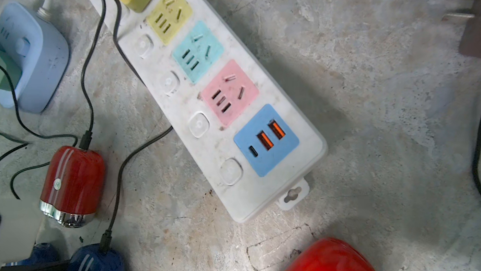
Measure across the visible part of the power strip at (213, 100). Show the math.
Actual span ≈ 19.4 cm
Opposite edges: (140, 13), (298, 202)
Apparent span = √((298 - 140)² + (202 - 13)²) = 246 px
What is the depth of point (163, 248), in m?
0.21
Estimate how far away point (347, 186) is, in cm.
16.4
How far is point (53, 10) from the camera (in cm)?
27.5
